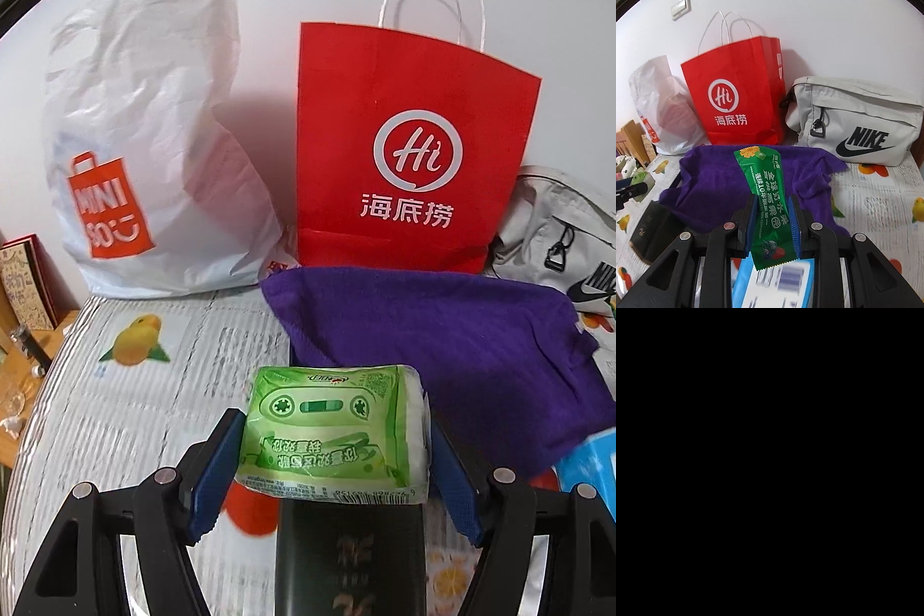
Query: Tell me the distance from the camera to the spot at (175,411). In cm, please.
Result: 23.1 centimetres.
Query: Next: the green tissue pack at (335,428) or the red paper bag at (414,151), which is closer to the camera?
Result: The green tissue pack.
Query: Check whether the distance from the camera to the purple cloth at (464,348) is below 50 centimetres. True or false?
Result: True.
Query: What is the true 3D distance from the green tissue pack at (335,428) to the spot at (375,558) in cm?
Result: 8.6 centimetres.
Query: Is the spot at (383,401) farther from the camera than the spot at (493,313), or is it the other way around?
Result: The spot at (493,313).
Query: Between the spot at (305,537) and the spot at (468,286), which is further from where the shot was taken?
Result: The spot at (468,286).
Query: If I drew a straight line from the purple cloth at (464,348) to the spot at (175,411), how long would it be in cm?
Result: 27.6 centimetres.
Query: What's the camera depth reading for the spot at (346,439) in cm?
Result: 9.4 centimetres.
